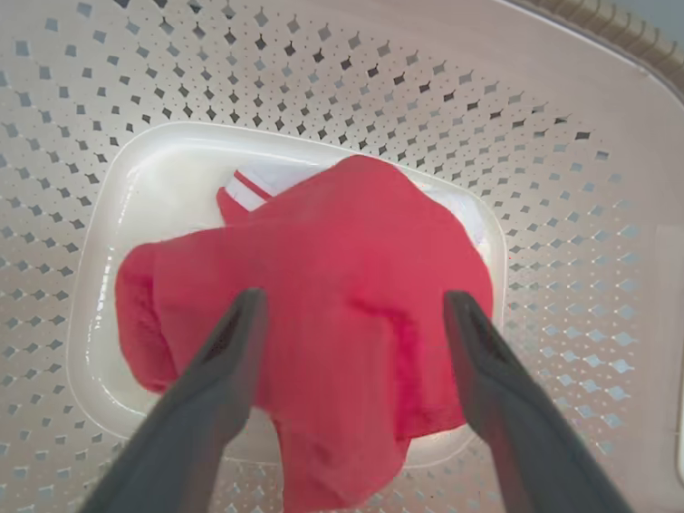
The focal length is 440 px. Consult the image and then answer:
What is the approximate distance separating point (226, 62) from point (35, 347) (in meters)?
0.167

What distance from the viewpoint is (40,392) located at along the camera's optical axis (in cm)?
21.3

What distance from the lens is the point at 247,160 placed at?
268 mm

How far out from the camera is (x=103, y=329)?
0.234 m

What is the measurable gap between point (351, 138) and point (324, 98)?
0.034m

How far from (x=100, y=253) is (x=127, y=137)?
0.065 m

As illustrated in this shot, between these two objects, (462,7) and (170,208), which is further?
(170,208)

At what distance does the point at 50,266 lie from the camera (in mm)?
228

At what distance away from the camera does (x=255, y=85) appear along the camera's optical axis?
0.739 ft

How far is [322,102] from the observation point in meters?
0.236

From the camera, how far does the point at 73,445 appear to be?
8.18 inches

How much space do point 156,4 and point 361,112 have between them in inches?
4.23

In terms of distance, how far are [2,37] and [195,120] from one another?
92 millimetres

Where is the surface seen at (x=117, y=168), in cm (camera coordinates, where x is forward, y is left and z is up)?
(24.7, 12.3, 4.8)

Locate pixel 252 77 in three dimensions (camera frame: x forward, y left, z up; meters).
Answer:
(0.220, 0.044, 0.089)

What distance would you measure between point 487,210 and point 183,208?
0.561 ft

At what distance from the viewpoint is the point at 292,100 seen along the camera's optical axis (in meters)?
0.235

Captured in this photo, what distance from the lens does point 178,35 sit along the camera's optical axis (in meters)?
0.193

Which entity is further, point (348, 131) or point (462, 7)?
point (348, 131)

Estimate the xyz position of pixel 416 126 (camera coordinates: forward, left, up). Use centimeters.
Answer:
(23.6, -4.1, 7.0)
